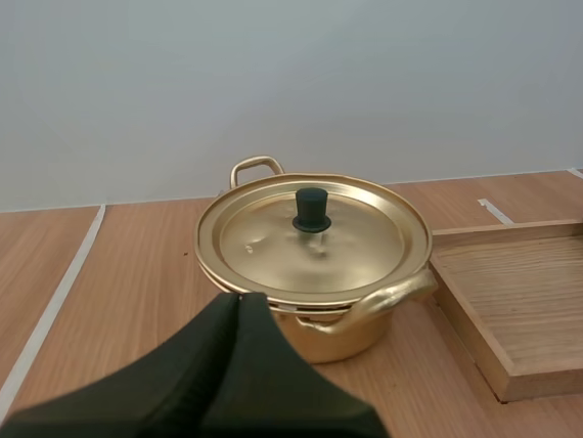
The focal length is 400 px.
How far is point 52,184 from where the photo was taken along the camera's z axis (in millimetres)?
453

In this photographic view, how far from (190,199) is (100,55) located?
182mm

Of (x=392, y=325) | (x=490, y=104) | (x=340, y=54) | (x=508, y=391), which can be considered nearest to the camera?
(x=508, y=391)

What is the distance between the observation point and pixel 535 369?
0.24 m

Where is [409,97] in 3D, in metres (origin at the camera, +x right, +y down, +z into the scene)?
(0.136, -0.140, 0.458)

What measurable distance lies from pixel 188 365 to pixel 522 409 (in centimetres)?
25.2

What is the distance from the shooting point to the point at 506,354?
10.64 inches

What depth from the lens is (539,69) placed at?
462 mm

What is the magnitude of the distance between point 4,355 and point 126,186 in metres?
0.23

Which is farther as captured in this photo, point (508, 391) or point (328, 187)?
point (328, 187)

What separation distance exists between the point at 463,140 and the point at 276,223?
0.32 m

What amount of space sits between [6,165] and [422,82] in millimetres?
478

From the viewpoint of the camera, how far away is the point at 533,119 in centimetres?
49.5

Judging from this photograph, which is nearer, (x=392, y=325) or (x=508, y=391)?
(x=508, y=391)

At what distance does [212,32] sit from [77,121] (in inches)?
6.87

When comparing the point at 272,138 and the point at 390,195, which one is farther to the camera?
the point at 272,138

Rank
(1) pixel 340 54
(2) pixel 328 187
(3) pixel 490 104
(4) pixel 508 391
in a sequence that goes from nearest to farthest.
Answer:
1. (4) pixel 508 391
2. (2) pixel 328 187
3. (1) pixel 340 54
4. (3) pixel 490 104

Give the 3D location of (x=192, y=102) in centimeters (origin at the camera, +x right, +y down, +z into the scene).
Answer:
(-10.7, -12.6, 42.7)

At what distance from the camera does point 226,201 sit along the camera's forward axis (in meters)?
0.33

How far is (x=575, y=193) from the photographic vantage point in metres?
0.48

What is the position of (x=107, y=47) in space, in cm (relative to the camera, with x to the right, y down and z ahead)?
(-18.3, -17.1, 38.6)

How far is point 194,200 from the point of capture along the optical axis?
482 mm

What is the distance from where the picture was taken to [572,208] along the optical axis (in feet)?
1.50
